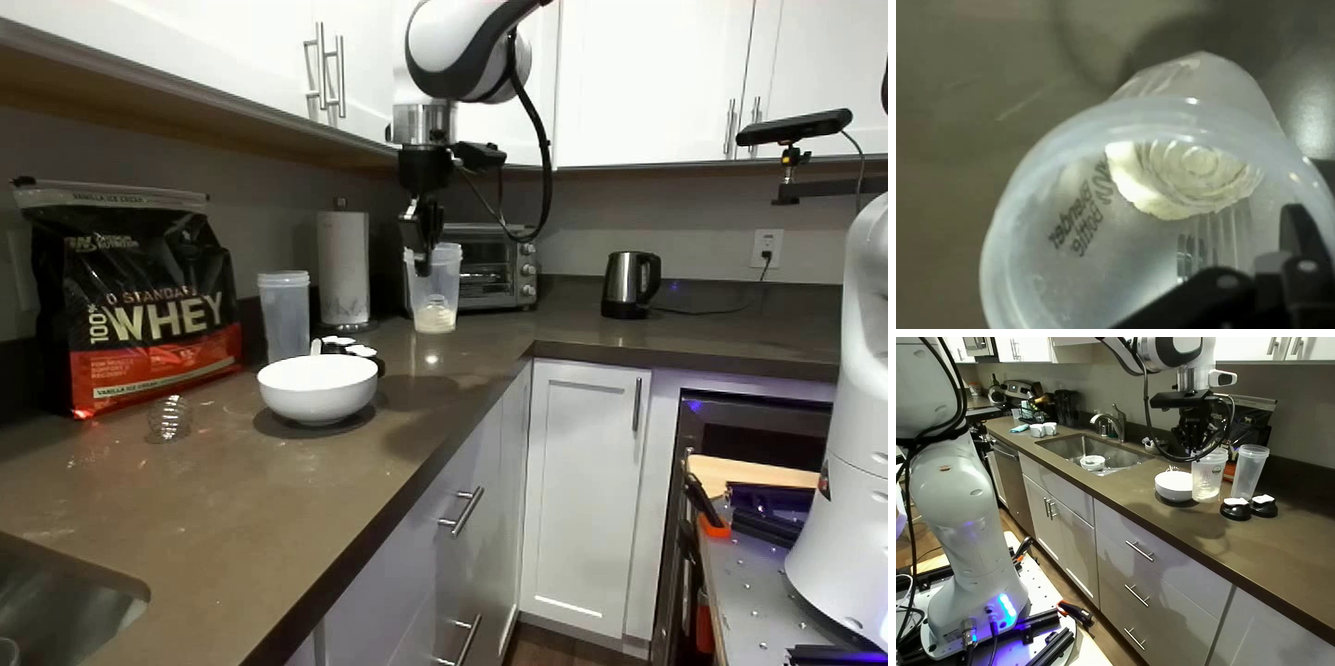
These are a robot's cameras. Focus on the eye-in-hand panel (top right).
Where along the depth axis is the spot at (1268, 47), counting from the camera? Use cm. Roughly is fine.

34 centimetres

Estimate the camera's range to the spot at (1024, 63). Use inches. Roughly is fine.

15 inches

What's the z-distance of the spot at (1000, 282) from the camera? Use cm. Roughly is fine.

17 centimetres

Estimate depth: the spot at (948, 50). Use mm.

399 millimetres

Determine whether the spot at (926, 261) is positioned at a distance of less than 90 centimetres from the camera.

yep

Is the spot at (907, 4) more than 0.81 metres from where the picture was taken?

nope

